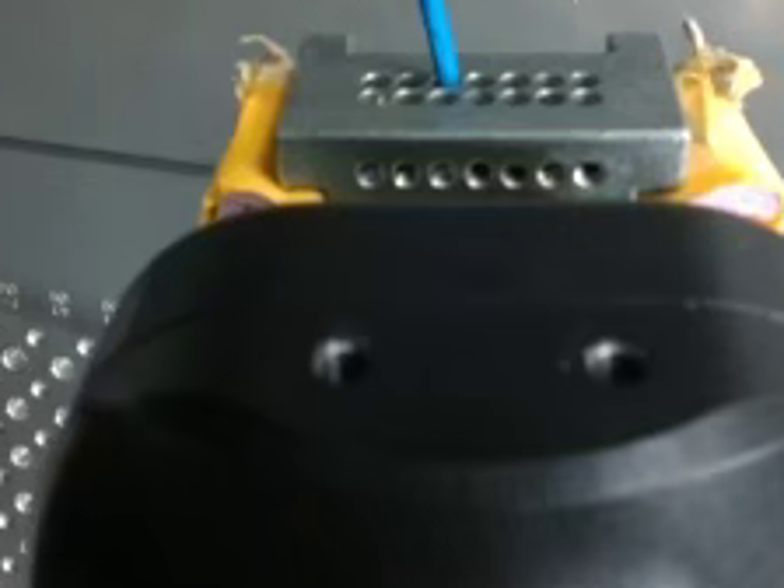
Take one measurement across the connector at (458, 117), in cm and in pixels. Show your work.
True size ~ 4.7 cm
Endpoints: (281, 117), (680, 117)
Apparent size = 680 - 281 = 399 px
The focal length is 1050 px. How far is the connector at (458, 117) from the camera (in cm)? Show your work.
Depth = focal length * true size / apparent size = 1050 * 4.7 / 399 = 12.4 cm
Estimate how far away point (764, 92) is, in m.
0.279
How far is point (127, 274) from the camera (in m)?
0.352
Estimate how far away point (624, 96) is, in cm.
12.5
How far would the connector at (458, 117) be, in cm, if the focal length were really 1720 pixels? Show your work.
Depth = focal length * true size / apparent size = 1720 * 4.7 / 399 = 20.3 cm
